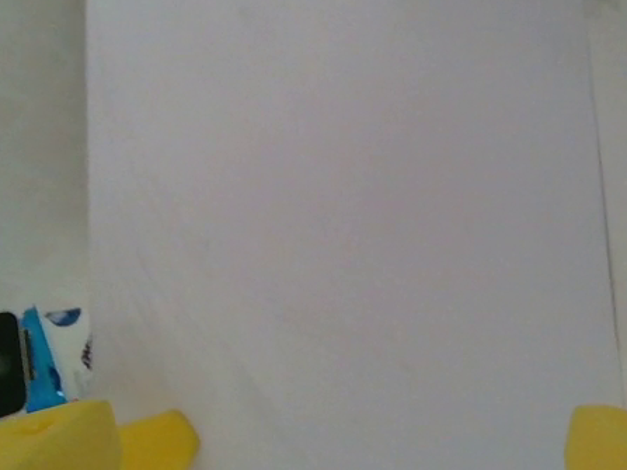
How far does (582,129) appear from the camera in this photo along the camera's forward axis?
0.310ft

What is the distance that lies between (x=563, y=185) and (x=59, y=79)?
0.424 m

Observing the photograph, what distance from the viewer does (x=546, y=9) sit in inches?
3.70

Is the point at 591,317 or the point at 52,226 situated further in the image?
the point at 52,226

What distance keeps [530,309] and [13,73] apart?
1.381 feet

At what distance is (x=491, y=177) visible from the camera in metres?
0.116

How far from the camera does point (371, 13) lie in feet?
0.446

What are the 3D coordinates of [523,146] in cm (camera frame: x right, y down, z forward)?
(4.2, -1.7, 10.7)

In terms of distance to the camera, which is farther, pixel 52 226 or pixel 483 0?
pixel 52 226

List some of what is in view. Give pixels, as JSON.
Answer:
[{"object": "flat white sheet", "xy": [340, 156]}]

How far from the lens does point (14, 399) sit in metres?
0.227

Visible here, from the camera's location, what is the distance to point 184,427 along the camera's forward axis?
0.599ft

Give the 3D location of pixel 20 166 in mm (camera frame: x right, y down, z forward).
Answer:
(-234, -55, 449)

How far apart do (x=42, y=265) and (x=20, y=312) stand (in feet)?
0.164

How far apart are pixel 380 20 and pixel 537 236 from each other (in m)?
0.065

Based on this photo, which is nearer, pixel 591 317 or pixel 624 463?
pixel 624 463

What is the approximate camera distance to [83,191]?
48.6cm

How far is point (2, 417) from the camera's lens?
221 mm
